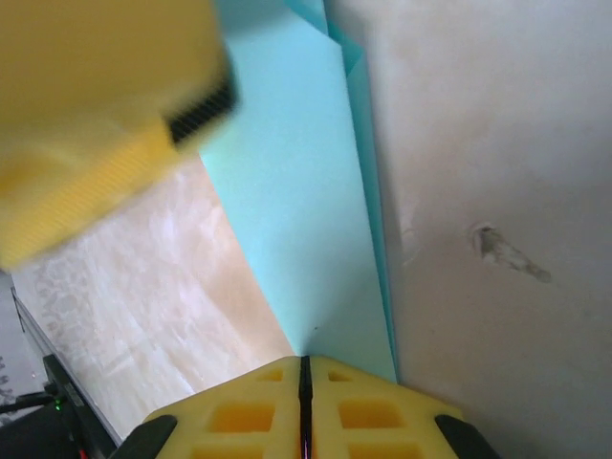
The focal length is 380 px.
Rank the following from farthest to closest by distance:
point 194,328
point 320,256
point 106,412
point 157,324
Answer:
point 106,412
point 157,324
point 194,328
point 320,256

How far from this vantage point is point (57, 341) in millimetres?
381

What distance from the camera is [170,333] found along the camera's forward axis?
0.158 meters

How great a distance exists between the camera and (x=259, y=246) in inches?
3.65

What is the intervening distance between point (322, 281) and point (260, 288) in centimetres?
2.8

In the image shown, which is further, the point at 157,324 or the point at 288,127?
the point at 157,324

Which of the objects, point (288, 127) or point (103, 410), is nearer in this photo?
point (288, 127)

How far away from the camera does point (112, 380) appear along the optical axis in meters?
0.252

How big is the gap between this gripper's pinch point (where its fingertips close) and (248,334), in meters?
0.028

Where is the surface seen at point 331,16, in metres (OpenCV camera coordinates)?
(0.005, -0.039, 0.068)

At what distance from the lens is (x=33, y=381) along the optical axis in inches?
23.99

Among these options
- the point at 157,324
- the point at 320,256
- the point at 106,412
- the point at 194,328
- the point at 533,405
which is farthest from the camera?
the point at 106,412

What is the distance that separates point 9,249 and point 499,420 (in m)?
0.098

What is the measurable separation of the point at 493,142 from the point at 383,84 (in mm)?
21

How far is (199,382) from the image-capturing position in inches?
5.86

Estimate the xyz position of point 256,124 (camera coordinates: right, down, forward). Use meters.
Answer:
(-0.010, -0.023, 0.079)

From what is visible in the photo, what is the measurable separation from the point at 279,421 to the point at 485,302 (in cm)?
3.9

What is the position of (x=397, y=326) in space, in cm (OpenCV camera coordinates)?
(1.8, 1.8, 7.4)

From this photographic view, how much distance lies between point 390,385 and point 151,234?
0.111 meters

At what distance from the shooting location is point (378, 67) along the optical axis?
0.209 feet

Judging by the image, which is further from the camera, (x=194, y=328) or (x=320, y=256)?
(x=194, y=328)

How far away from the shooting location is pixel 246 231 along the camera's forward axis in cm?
9.4

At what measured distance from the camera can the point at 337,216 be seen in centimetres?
7.3

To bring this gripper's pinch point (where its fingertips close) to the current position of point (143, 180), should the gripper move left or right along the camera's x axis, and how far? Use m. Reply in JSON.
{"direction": "left", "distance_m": 0.037}

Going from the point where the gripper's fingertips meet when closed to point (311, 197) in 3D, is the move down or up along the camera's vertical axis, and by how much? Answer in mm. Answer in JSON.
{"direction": "up", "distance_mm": 43}

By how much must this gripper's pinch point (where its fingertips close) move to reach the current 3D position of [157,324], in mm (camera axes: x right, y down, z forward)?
(-67, 5, 73)
